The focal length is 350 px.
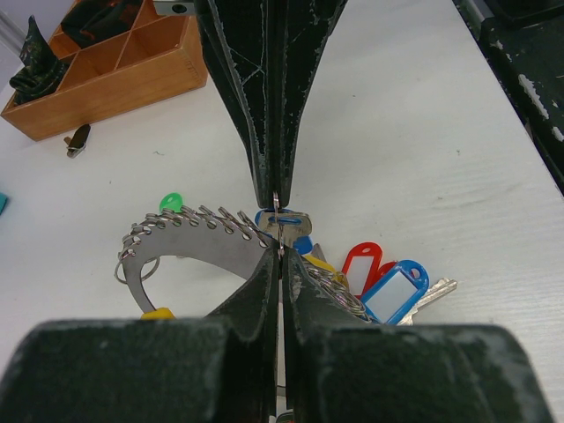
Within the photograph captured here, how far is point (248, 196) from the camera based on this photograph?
278mm

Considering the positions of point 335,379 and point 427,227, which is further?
point 427,227

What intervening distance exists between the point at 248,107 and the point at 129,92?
335 millimetres

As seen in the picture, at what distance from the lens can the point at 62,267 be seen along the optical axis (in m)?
0.305

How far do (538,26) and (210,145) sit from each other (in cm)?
29.2

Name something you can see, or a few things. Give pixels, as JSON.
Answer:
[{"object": "keyring", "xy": [276, 204]}]

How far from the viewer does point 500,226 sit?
0.660ft

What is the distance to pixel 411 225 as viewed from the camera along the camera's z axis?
220 millimetres

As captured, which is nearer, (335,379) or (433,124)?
(335,379)

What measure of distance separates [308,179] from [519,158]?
14.2 centimetres

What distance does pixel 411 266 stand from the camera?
0.644ft

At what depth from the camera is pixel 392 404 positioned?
1.15 inches

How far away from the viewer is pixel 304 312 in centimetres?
8.2

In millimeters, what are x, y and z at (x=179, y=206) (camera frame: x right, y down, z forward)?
(-92, -3, 292)

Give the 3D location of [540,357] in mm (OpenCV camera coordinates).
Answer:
(121, 70, 163)

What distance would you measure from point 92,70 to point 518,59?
481 millimetres

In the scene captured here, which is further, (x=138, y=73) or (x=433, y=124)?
(x=138, y=73)

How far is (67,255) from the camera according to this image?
0.311 metres
